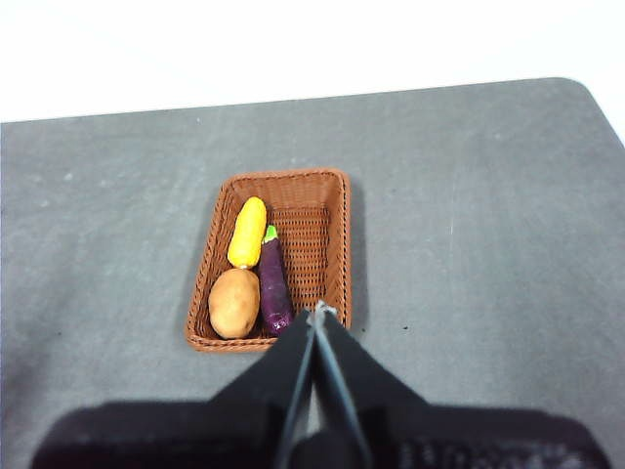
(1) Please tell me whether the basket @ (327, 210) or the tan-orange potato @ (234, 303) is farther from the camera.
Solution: the basket
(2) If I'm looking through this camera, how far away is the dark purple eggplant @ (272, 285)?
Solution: approximately 548 millimetres
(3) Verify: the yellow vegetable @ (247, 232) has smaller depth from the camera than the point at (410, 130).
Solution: yes
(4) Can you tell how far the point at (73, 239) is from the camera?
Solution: approximately 697 millimetres
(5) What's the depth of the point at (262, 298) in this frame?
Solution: approximately 543 millimetres
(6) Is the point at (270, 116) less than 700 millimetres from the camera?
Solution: no
